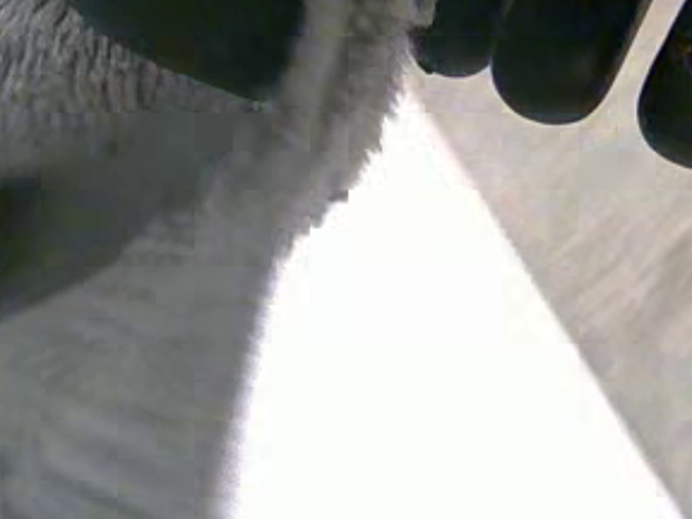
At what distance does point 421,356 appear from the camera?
593mm

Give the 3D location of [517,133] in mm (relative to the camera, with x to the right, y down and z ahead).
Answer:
(146, -107, 790)

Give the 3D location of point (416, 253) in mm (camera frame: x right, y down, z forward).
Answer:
(51, -5, 677)

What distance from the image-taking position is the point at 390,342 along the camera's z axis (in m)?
0.58

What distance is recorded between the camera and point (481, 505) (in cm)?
54.1

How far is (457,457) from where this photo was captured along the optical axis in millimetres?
552

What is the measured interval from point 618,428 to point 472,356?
15.9cm

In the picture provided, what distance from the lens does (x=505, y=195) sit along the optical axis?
79.6 cm

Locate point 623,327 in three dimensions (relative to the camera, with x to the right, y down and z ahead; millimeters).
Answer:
(215, 53, 729)

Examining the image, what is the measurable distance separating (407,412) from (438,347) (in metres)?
0.08

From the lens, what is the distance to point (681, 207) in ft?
2.29

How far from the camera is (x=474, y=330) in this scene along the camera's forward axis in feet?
2.17

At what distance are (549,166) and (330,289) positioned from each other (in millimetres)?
279

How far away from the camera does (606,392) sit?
73.6cm

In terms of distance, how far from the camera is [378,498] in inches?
19.30
